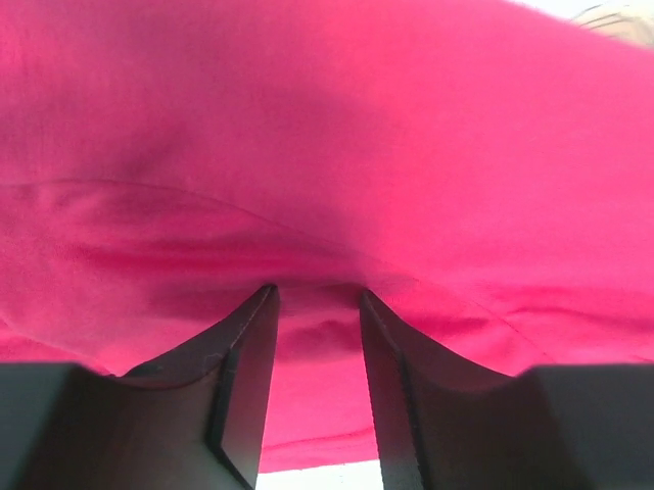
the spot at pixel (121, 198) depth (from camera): 12.3 cm
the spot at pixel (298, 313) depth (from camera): 15.1 cm
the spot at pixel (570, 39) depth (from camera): 10.1 cm
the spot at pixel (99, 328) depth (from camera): 14.9 cm
